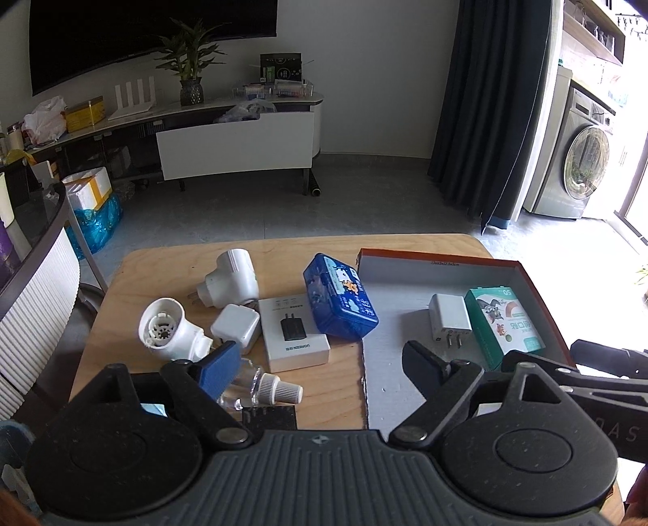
Sanity check: how long is the blue tissue pack near (340, 306) really?
1. 0.163 m
2. 0.092 m
=> 2
How far from the small white adapter near (448, 313) is the blue tissue pack near (340, 306)?
1. 0.055 m
2. 0.115 m
=> 2
Tell me the distance from the viewpoint to the small white adapter near (448, 313).
1. 0.284 m
2. 0.487 m
=> 1
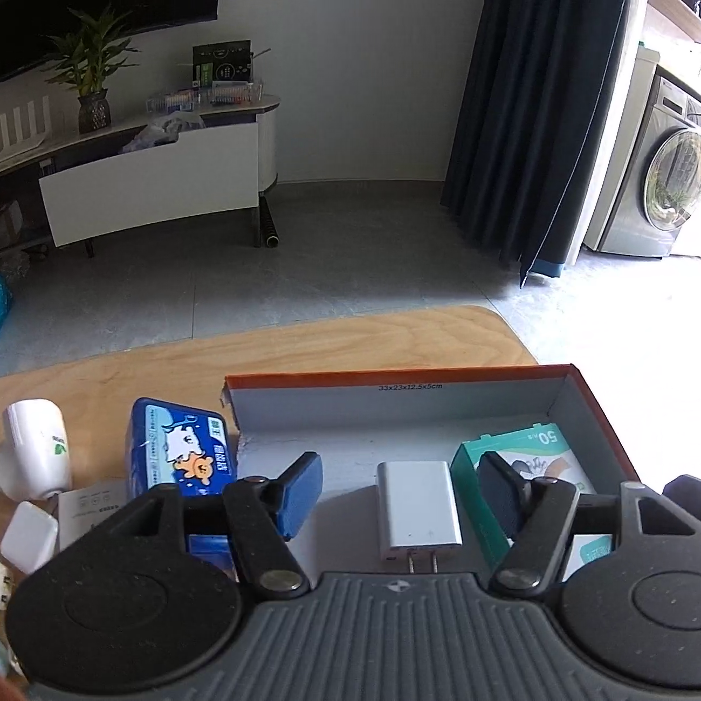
How far from the orange-rimmed box near (363, 419) is the small white adapter near (419, 519)?
1. 0.161 m
2. 0.075 m
3. 0.035 m
4. 0.346 m
=> 2
Tell me the distance from the viewpoint to the blue tissue pack near (177, 444).
1. 0.102 m
2. 0.061 m
3. 0.171 m
4. 0.287 m
=> 3
